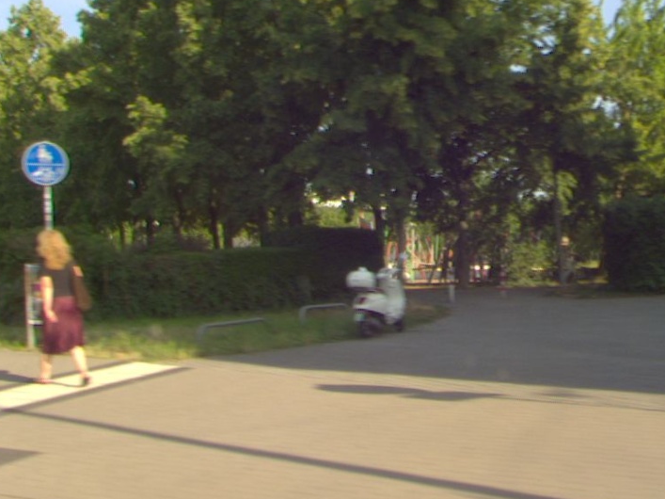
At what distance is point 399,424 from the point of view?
7.47 metres

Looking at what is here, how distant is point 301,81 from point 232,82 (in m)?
8.72

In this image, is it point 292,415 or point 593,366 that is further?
point 593,366

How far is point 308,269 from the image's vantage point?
22.4 m

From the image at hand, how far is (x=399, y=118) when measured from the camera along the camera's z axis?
67.2 ft

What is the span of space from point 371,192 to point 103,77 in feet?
35.8

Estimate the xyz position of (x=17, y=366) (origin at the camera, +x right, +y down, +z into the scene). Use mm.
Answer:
(-3898, 1421, 12069)

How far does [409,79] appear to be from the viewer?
64.9 feet

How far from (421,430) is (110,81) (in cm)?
2274

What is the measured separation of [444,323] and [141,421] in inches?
424

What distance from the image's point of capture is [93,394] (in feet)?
32.3

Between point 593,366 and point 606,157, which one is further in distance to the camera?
point 606,157

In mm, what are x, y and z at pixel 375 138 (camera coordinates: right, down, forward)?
(1047, -2449, 21472)

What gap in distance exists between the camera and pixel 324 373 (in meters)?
10.4

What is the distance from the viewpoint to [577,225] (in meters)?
32.7

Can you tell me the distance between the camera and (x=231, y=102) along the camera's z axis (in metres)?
26.3

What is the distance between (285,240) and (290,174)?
1.61 meters

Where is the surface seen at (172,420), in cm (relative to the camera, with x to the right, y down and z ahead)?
(-137, 143, 822)

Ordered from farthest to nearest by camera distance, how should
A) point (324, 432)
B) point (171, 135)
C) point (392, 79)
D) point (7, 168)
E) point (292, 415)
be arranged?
point (7, 168) → point (171, 135) → point (392, 79) → point (292, 415) → point (324, 432)

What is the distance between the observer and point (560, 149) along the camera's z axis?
966 inches

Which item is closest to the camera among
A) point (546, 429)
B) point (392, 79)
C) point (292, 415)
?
point (546, 429)

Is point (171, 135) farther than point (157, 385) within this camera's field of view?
Yes

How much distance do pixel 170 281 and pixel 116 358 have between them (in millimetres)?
8316
